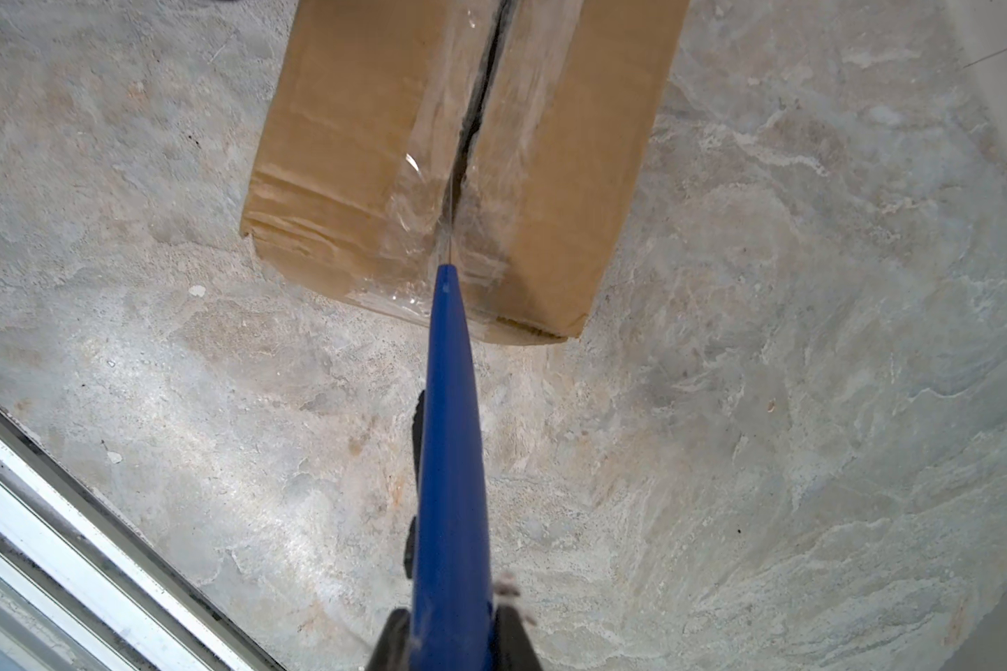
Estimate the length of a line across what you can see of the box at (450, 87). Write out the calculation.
Physical size ≈ 12.8 cm
Edge pixels: (289, 43), (645, 142)
Apparent size = sqrt((645 - 289)^2 + (142 - 43)^2) = 370 px
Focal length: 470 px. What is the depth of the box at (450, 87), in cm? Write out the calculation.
Distance = focal length * physical size / apparent size = 470 * 12.8 / 370 = 16.3 cm
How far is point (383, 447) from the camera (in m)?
0.33
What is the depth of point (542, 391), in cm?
34.8
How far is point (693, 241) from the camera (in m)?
0.36
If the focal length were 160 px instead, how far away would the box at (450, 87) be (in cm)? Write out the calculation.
Distance = focal length * physical size / apparent size = 160 * 12.8 / 370 = 5.5 cm
